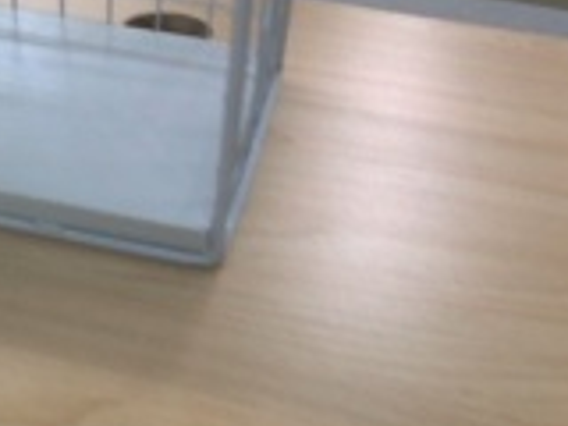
Report the depth value at the point at x=346, y=392.
Approximately 22.6 cm.
Distance of the point at x=108, y=154 from the lens?
About 30.3 cm.
the depth at the point at x=307, y=275?
It's about 26.6 cm away.
Can you tell me whether the point at x=473, y=51 or the point at x=172, y=285 is closer to the camera?
The point at x=172, y=285, I think.
For the point at x=65, y=342 and the point at x=282, y=246, which is farther from the camera?
The point at x=282, y=246 sits farther back.
What distance separates the point at x=108, y=154 from the point at x=473, y=51?
They're about 24.1 cm apart.
